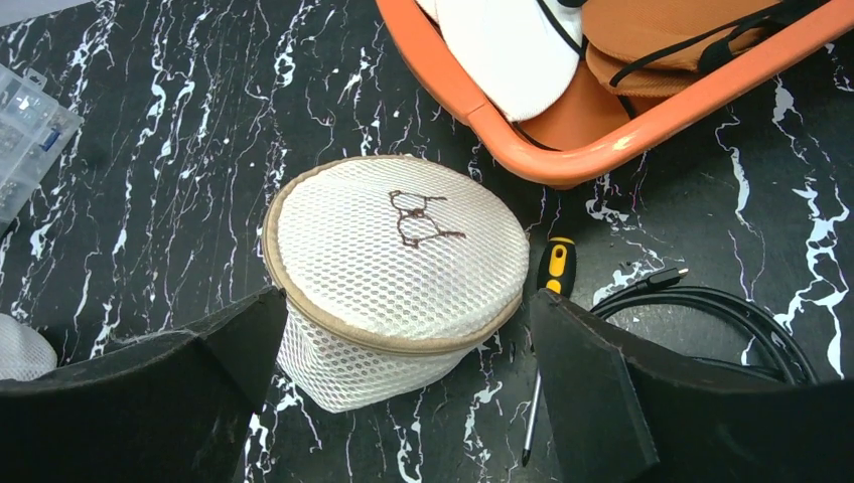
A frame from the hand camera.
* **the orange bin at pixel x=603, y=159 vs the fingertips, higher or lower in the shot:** higher
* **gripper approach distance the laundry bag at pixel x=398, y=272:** 2 in
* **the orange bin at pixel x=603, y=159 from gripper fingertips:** 6 in
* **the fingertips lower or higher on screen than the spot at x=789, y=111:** lower
